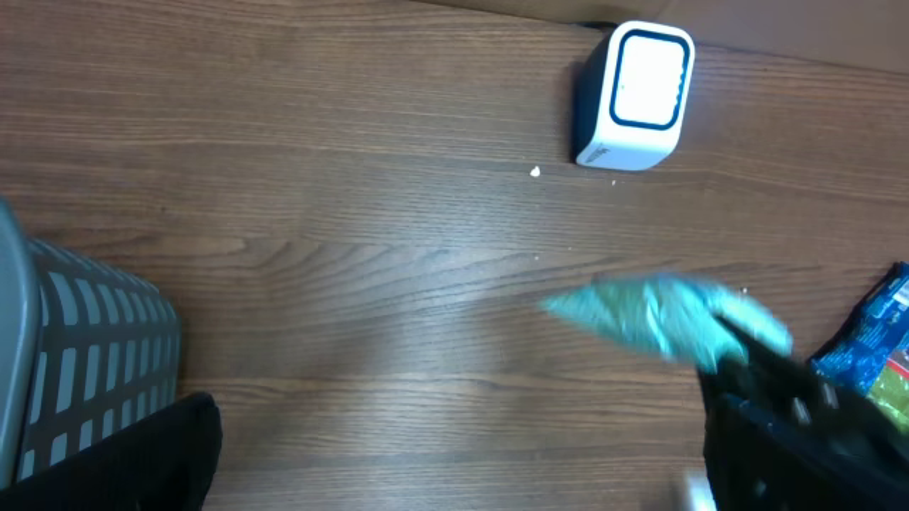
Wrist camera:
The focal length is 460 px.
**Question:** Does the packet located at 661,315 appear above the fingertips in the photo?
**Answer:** yes

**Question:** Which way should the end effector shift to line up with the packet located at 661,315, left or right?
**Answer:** right

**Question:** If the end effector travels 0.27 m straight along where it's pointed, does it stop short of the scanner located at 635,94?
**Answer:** yes

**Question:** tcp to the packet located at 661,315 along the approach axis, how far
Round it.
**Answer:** about 6 in

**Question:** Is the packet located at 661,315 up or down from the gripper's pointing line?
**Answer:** down

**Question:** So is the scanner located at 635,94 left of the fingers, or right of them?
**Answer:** right

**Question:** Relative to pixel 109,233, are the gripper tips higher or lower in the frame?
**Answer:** lower

